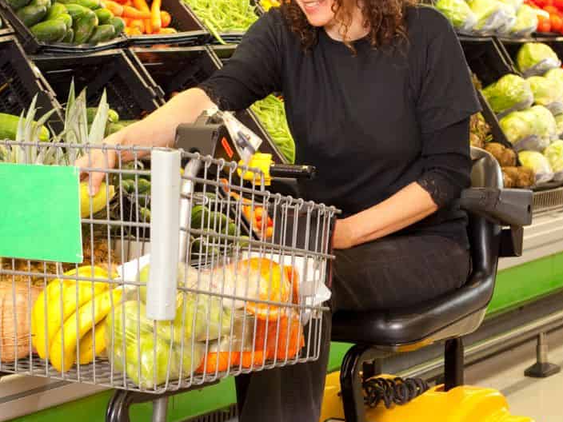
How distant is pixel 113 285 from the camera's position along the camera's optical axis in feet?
7.26

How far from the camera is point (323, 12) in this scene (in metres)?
3.05

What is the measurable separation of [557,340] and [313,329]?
3.08 meters

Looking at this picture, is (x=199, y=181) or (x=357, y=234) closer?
(x=199, y=181)

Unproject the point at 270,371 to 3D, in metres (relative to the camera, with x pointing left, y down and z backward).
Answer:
(0.02, 0.32, -2.63)

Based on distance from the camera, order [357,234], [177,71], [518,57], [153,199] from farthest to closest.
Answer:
1. [518,57]
2. [177,71]
3. [357,234]
4. [153,199]

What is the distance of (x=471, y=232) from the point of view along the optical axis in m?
3.26

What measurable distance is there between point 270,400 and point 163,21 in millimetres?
2012

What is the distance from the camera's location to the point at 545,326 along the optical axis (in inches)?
188

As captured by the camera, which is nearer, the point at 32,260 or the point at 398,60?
the point at 32,260

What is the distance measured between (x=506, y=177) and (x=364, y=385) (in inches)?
86.0

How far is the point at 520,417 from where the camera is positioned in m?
3.16

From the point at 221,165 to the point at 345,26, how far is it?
3.43ft

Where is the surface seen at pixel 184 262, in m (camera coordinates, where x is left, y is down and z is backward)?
(0.16, 0.09, -2.22)

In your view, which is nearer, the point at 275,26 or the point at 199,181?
the point at 199,181

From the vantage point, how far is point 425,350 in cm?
506

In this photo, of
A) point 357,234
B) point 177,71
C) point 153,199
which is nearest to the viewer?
point 153,199

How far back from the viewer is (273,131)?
449 centimetres

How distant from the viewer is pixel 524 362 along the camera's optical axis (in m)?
5.09

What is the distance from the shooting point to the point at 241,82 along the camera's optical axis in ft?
10.5

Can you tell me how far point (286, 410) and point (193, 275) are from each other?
1.91ft

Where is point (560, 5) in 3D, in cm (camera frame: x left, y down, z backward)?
(-136, -101, -655)

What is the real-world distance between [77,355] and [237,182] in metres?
0.58
